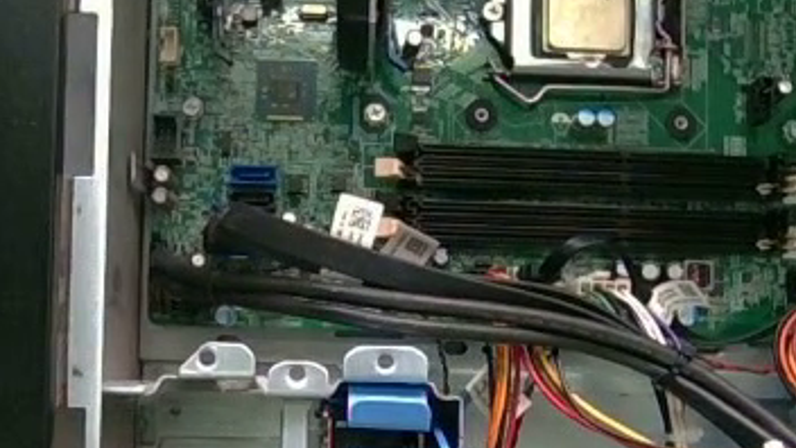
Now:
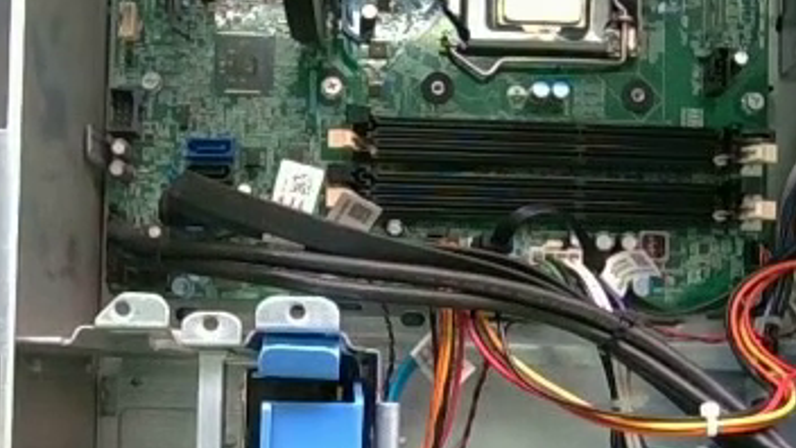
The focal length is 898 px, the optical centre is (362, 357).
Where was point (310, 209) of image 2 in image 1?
[369, 244]
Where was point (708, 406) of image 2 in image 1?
[772, 444]
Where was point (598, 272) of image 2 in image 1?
[646, 303]
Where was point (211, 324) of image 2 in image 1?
[297, 374]
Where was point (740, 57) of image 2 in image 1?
[784, 86]
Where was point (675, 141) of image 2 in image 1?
[718, 169]
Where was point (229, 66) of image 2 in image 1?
[271, 92]
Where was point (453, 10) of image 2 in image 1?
[497, 36]
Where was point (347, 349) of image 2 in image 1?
[431, 397]
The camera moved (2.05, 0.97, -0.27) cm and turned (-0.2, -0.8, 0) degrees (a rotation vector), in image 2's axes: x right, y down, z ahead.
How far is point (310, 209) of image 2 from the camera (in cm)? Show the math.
Same point in image 1: (369, 244)
Lens distortion: small
Without the rotation = (369, 244) rotated by (0.2, 0.8, 0) degrees = (382, 241)
Disparity in x = 382 - 310 = 72 px
Pixels from centre = 382 - 362 = 20 px
Depth = (focal length · move right - pixels from centre · move ahead) / disparity = (898 · 2.05 - 20 · (-0.27)) / 72 = (1840.9 - (-5.4)) / 72 = 1846.3 / 72 = 25.6 cm
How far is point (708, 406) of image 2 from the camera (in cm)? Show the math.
Same point in image 1: (772, 444)
Lens distortion: small
Without the rotation = (772, 444) rotated by (0.2, 0.8, 0) degrees = (787, 441)
Disparity in x = 787 - 708 = 79 px
Pixels from centre = 787 - 362 = 425 px
Depth = (focal length · move right - pixels from centre · move ahead) / disparity = (898 · 2.05 - 425 · (-0.27)) / 79 = (1840.9 - (-114.75)) / 79 = 1955.65 / 79 = 24.8 cm
